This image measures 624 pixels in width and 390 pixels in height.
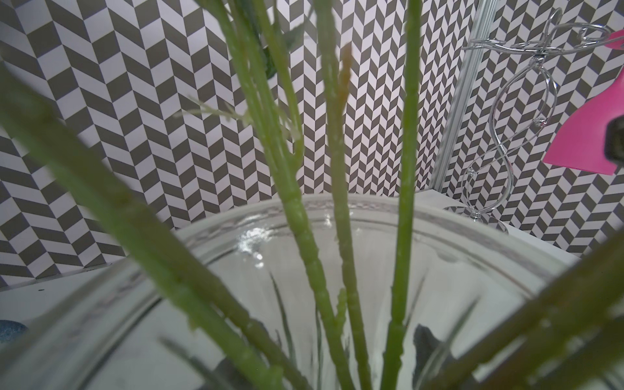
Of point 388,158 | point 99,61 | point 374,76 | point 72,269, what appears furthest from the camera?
point 388,158

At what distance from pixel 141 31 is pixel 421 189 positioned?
2.502 ft

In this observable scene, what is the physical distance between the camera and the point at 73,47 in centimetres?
25.8

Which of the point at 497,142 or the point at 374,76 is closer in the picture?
the point at 374,76

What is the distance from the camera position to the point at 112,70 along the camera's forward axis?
281 mm

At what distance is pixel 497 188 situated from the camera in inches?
25.35

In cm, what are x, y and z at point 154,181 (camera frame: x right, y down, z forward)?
(-27.0, -3.0, 35.1)

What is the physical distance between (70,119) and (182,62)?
0.502 ft

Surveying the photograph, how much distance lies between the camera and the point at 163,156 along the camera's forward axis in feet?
1.131

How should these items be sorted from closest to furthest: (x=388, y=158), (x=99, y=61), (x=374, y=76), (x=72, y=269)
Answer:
(x=99, y=61) < (x=72, y=269) < (x=374, y=76) < (x=388, y=158)

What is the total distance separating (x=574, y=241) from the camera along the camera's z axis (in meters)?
0.533

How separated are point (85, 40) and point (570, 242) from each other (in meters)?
0.981

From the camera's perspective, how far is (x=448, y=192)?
76.1cm

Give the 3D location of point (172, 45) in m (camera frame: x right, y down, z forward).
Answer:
(-0.206, -0.202, 0.300)

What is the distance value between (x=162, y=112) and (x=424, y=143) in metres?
0.640

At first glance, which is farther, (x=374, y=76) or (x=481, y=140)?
(x=481, y=140)

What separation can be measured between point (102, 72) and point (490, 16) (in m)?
0.820

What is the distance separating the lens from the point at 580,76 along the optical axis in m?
0.480

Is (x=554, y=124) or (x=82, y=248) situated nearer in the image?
(x=82, y=248)

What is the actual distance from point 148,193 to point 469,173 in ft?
2.720

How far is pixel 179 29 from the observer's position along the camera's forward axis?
29.7cm

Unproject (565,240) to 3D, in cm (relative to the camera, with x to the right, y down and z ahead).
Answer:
(61.3, 8.9, 54.6)

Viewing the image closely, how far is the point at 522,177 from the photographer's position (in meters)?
0.593
